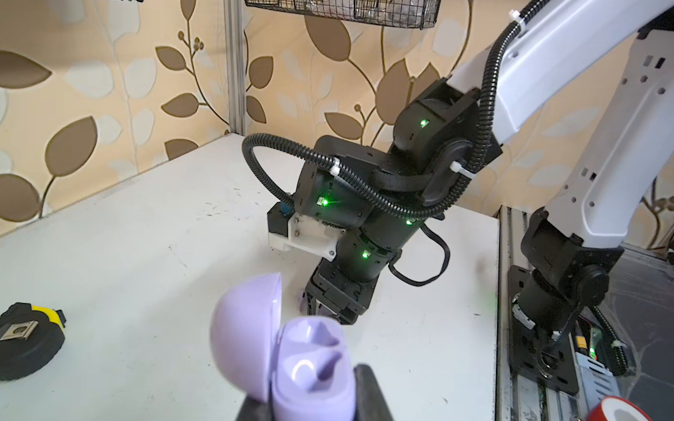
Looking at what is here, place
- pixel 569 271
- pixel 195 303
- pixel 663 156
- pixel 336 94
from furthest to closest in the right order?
pixel 336 94
pixel 195 303
pixel 569 271
pixel 663 156

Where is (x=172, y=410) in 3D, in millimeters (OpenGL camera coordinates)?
(-164, -185, -310)

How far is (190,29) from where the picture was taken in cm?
69.8

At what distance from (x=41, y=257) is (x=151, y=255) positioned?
0.502 feet

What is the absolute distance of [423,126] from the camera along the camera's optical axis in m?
0.278

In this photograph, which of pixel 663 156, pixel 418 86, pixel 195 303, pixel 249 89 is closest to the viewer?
pixel 663 156

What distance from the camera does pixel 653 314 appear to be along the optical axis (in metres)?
0.513

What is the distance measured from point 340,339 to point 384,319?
0.378 metres

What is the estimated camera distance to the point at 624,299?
20.98 inches

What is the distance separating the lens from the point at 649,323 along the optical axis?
1.630 feet

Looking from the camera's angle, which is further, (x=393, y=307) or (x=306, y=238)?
(x=393, y=307)

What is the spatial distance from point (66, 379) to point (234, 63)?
74.4 centimetres

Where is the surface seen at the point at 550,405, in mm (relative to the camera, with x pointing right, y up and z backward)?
(233, -201, -373)

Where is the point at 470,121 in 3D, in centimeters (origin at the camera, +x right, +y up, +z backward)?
(10.5, 6.7, -26.3)

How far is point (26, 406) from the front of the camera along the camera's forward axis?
29.2cm

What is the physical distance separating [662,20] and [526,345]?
0.342 meters

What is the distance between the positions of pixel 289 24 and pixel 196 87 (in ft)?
0.886

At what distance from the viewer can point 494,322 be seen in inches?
18.13

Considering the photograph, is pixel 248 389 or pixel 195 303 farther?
pixel 195 303

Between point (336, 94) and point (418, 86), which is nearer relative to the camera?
point (418, 86)

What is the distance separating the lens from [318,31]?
0.736 meters

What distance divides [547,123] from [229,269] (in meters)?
0.634

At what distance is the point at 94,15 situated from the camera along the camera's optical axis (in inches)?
20.25
